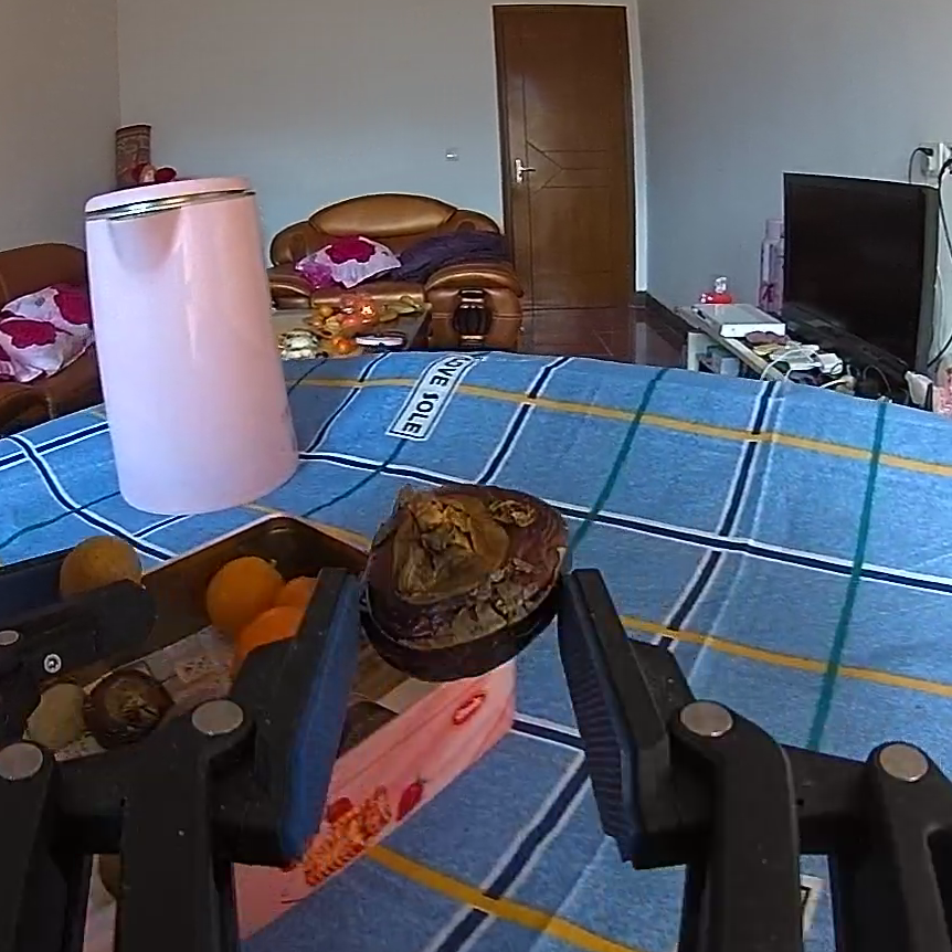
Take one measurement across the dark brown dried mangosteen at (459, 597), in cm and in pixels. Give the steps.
True span ~ 3.6 cm
Opposite edges: (446, 681), (478, 486)
Span in pixels = sqrt((478 - 446)**2 + (681 - 486)**2) = 198 px
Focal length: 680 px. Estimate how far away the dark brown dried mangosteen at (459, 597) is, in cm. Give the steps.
Depth = focal length * true span / span in pixels = 680 * 3.6 / 198 = 12.4 cm
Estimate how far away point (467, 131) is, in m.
4.074
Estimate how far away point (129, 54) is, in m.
3.809
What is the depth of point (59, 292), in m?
2.688
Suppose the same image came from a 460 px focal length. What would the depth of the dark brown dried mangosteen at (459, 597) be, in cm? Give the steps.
Depth = focal length * true span / span in pixels = 460 * 3.6 / 198 = 8.4 cm
